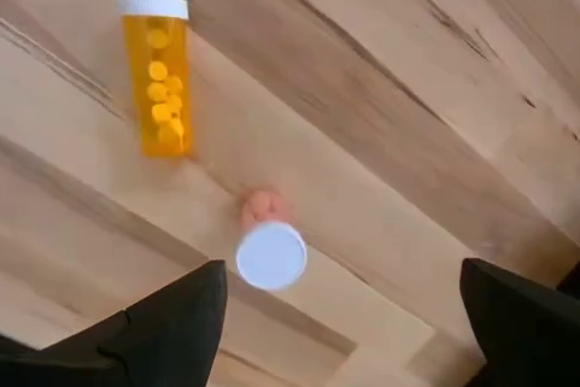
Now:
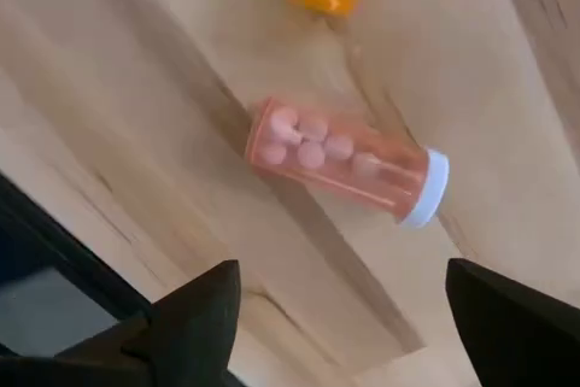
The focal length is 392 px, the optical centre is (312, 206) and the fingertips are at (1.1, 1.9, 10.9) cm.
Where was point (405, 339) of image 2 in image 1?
[340, 346]
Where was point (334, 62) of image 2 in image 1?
[201, 178]
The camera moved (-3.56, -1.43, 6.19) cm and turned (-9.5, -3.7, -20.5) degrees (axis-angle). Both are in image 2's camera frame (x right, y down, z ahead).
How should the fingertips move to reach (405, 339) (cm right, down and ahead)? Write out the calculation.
Match in image 1: (340, 346)
Lens distortion: small
Corrected for the turn = (340, 346) rotated by (9.5, 3.7, 20.5) degrees = (326, 283)
Disparity in x = 326 - 405 = -79 px
Pixels from centre = 326 - 312 = 14 px
Depth = (focal length · move right - pixels from centre · move ahead) / disparity = (392 · (-3.56) - 14 · 6.19) / (-79) = (-1395.52 - 86.66) / (-79) = -1482.18 / (-79) = 18.8 cm
Right of the camera = (x - centre x) · depth / focal length = (405 - 312) · 18.8 / 392 = 4.5 cm
Down from the camera = (y - centre y) · depth / focal length = (339 - 206) · 18.8 / 392 = 6.4 cm
Offset = (right, down, depth) - fingertips = (4.5, 6.4, 18.8) - (1.1, 1.9, 10.9) = (3.4, 4.5, 7.9) cm
Between the fingers? no
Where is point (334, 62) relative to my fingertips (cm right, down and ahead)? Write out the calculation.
Match in image 1: (201, 178)
Lens distortion: small
Corrected for the turn = (201, 178) rotated by (9.5, 3.7, 20.5) degrees = (253, 80)
Disparity in x = 253 - 334 = -81 px
Pixels from centre = 253 - 312 = -59 px
Depth = (focal length · move right - pixels from centre · move ahead) / disparity = (392 · (-3.56) - (-59) · 6.19) / (-81) = (-1395.52 - (-365.21)) / (-81) = -1030.31 / (-81) = 12.7 cm
Right of the camera = (x - centre x) · depth / focal length = (334 - 312) · 12.7 / 392 = 0.7 cm
Down from the camera = (y - centre y) · depth / focal length = (62 - 206) · 12.7 / 392 = -4.7 cm
Offset = (right, down, depth) - fingertips = (0.7, -4.7, 12.7) - (1.1, 1.9, 10.9) = (-0.4, -6.6, 1.8) cm
Between the fingers? no
